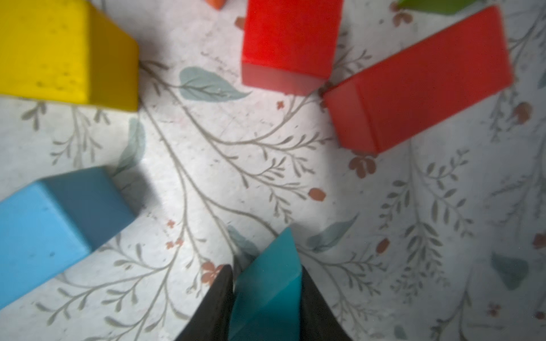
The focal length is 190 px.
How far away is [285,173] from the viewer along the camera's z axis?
9.7 cm

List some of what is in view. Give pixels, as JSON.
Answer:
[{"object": "teal block", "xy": [268, 283]}]

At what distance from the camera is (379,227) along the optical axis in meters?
0.107

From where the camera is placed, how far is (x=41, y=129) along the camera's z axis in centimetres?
8.3

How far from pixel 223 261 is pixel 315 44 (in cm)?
9.9

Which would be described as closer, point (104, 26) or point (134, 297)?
point (104, 26)

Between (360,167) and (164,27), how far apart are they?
0.111 meters

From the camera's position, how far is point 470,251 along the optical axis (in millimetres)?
115

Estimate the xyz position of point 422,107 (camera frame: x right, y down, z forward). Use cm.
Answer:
(5.9, -2.1, 7.2)

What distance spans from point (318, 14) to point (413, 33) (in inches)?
2.70

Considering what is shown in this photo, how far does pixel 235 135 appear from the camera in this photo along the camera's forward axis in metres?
0.092

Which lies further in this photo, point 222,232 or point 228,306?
point 222,232

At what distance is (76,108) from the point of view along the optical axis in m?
0.084

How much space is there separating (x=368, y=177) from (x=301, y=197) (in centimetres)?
3.8

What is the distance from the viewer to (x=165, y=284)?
9.9cm

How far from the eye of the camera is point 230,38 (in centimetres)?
8.6

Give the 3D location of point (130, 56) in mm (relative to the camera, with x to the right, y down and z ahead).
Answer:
(-54, -41, 77)
